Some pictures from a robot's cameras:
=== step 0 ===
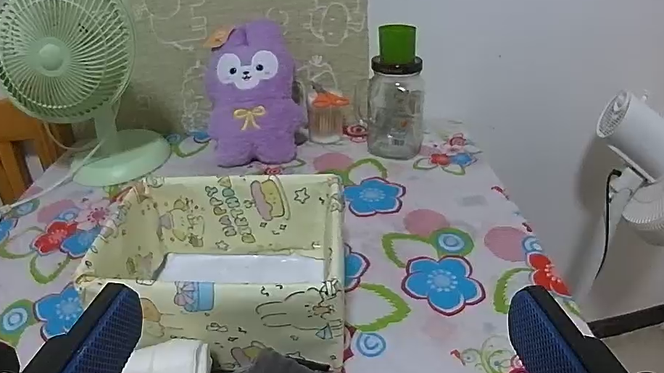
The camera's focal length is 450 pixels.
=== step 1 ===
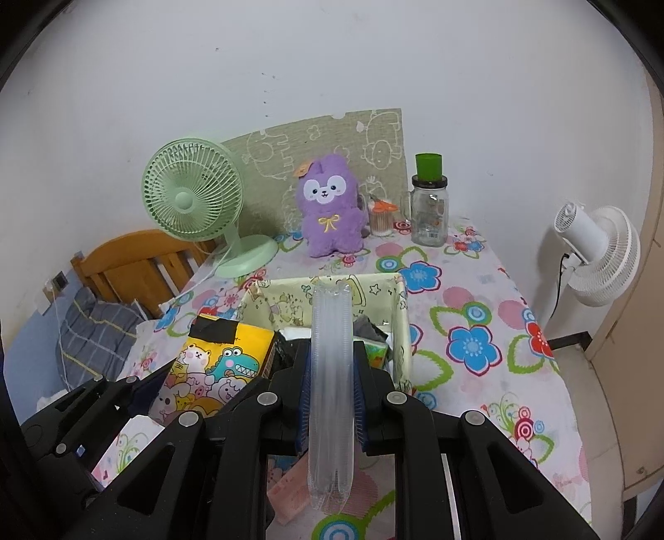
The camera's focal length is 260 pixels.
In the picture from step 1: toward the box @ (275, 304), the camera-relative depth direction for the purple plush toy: closer
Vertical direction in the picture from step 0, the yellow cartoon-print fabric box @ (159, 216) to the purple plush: up.
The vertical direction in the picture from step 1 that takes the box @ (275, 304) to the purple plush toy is up.
